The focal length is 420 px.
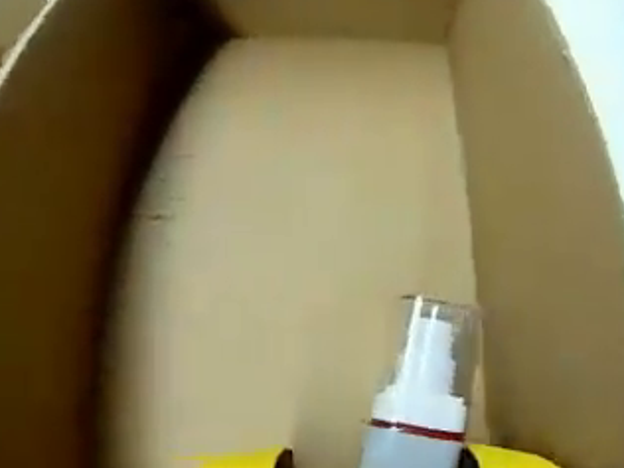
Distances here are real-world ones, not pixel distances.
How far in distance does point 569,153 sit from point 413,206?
0.270 feet

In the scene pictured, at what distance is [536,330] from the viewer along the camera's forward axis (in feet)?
0.334

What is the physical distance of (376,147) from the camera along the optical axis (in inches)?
7.02

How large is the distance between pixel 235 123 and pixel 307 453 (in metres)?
0.141

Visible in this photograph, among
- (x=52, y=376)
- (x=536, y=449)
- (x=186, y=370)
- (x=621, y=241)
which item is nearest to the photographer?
(x=621, y=241)

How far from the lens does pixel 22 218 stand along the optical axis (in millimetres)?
110

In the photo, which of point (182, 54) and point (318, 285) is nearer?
point (318, 285)

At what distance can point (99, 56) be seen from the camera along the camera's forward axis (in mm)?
141

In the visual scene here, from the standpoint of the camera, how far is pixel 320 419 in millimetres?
133

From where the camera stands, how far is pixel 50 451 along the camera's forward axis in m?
0.108

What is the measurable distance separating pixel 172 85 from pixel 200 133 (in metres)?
0.040

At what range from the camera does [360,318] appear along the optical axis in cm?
14.7

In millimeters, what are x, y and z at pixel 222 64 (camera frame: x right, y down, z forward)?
(-49, -89, 204)

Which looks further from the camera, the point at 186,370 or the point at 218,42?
the point at 218,42

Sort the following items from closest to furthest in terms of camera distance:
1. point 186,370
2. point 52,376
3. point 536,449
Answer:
point 536,449, point 52,376, point 186,370

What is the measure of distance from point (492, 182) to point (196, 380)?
0.421 ft

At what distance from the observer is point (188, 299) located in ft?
0.501

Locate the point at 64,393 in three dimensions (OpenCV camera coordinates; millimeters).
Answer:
(-92, 54, 123)

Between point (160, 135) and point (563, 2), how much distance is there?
29.1 centimetres

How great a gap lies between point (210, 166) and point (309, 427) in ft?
0.370

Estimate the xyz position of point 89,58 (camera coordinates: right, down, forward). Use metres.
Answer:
(-0.088, -0.068, 0.136)

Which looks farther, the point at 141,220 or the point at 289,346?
the point at 141,220

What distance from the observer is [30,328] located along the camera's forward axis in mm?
111
